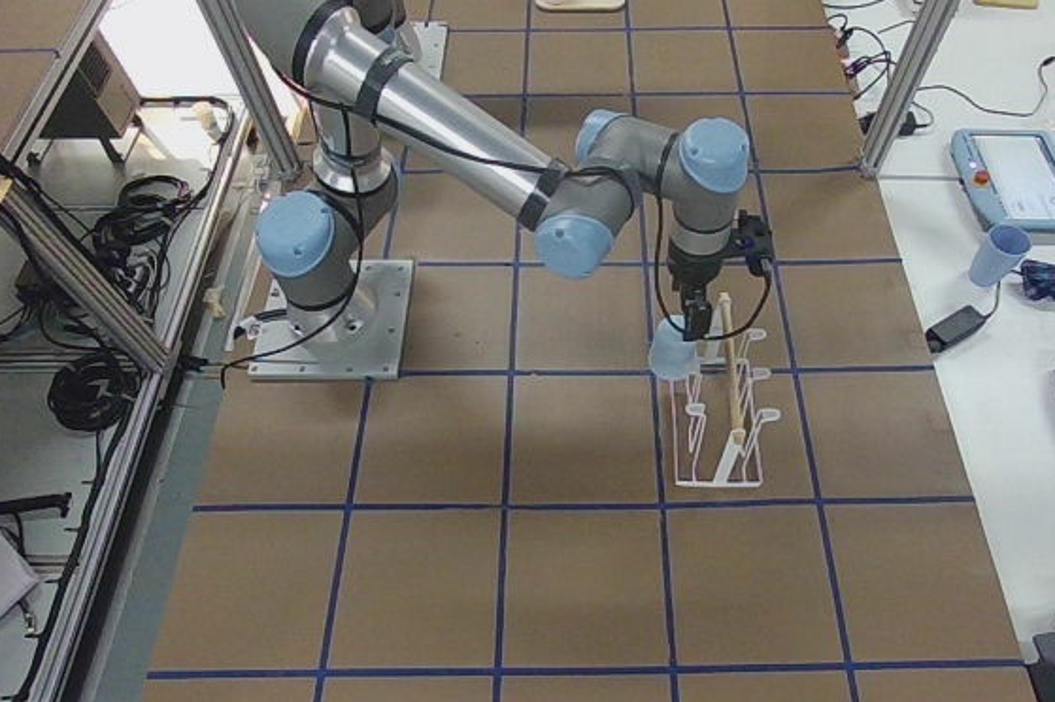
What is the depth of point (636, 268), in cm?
129.7
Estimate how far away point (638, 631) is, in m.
0.973
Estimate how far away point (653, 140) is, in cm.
78.0
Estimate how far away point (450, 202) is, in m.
1.384
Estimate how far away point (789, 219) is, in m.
1.353
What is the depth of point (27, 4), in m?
1.662
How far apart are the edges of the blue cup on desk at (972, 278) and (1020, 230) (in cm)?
12.0
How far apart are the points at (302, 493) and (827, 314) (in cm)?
93.2
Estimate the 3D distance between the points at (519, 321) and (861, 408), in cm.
59.7
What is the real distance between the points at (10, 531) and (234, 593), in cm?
116.9
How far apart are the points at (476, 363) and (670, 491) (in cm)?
39.6
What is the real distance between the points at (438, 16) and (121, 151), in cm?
139.7
